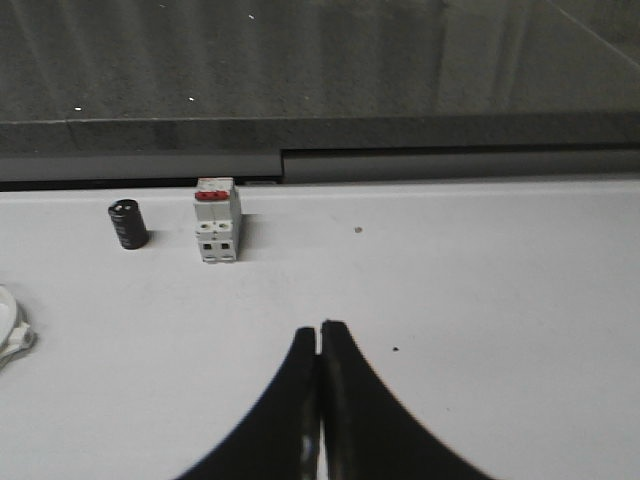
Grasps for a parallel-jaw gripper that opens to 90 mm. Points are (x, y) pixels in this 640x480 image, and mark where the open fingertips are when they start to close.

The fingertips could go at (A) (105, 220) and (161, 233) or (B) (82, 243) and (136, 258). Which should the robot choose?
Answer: A

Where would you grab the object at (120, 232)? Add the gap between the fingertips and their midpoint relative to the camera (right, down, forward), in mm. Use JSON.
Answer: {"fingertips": [[105, 236], [155, 222]], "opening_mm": 51, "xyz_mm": [-197, 1, 524]}

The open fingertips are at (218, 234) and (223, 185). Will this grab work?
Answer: Yes

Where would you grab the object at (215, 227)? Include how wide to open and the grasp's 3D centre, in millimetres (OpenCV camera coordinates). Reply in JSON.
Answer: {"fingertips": [[188, 213], [244, 212]], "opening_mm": 57, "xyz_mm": [-102, -16, 500]}

